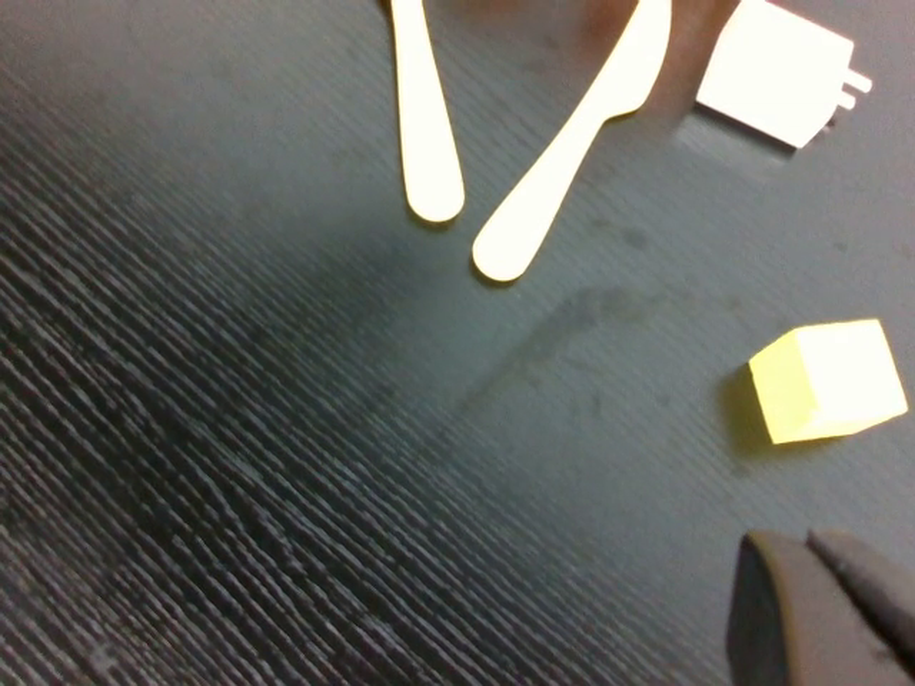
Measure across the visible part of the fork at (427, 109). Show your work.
Real size ≈ 2.0 cm
Edge pixels: (398, 114), (446, 107)
Size in the image = √((446 - 398)² + (114 - 107)²) = 49 px
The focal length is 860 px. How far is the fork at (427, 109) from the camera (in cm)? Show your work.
Depth = focal length × real size / size in the image = 860 × 2.0 / 49 = 35.1 cm
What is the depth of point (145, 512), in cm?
28.9
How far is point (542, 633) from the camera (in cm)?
30.0
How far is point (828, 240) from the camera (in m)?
0.379
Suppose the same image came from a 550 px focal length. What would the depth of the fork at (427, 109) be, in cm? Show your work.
Depth = focal length × real size / size in the image = 550 × 2.0 / 49 = 22.4 cm
